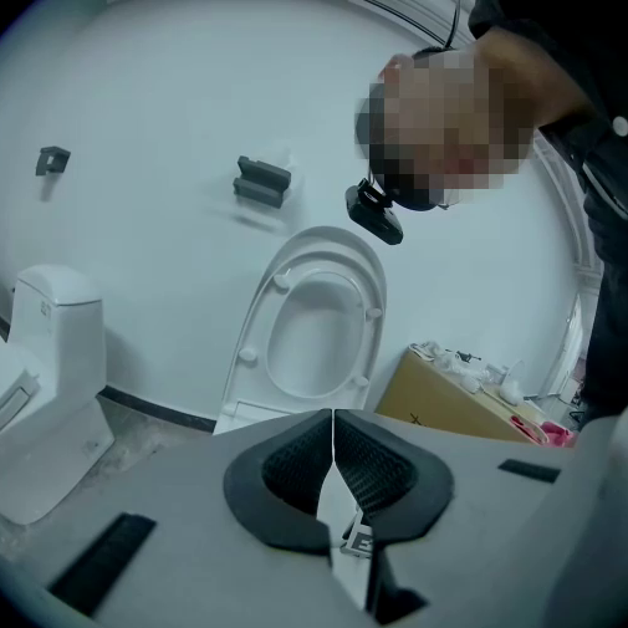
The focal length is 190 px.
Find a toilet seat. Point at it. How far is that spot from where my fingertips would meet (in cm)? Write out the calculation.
Where the fingertips would meet: at (345, 402), depth ≈ 11.0 cm
Toilet seat: at (310, 338), depth ≈ 52.9 cm
Forward = object depth - fingertip depth = 52.9 - 11.0 = 41.9 cm
Right of the fingertips ≈ -7.3 cm
Down from the fingertips ≈ 0.9 cm
Straight-line distance = sqrt(forward^2 + right^2 + down^2) = sqrt(41.9^2 + (-7.3)^2 + 0.9^2) = 42.5 cm
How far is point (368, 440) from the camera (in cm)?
7.4
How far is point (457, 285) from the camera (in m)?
0.873
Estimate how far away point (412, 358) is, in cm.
87.0
